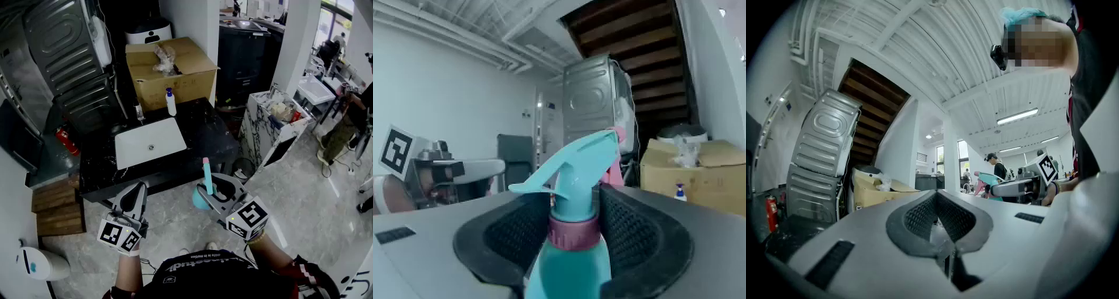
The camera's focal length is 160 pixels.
- depth from camera for the spot at pixel (682, 99)
In centimeters, please. A rough figure will do. Format: JSON
- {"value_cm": 184}
- how about the spot at pixel (454, 79), is it farther than 90 cm from the camera
Format: JSON
- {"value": true}
- Depth reading at the spot at pixel (472, 47), in centimeters? A rough figure will do. Format: JSON
- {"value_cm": 187}
- How far is the spot at pixel (502, 153) from where the picture was taken, in centimeters? A rough figure will do. Format: JSON
- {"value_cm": 230}
- How far is the spot at pixel (453, 112) from me, looking through this camera, in centimeters? A rough figure will do. Format: JSON
- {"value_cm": 195}
- How far away does the spot at pixel (461, 102) sit from the point where this was shot, in centimeters? A rough figure will do. Format: JSON
- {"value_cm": 200}
- How far does the camera sit from the spot at pixel (502, 145), in centimeters? A rough figure will do. Format: JSON
- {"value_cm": 230}
- Measure the spot at pixel (453, 112) to the spot at pixel (502, 153), straight line. In centimeters, please. A rough figure will do. Format: JSON
- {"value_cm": 87}
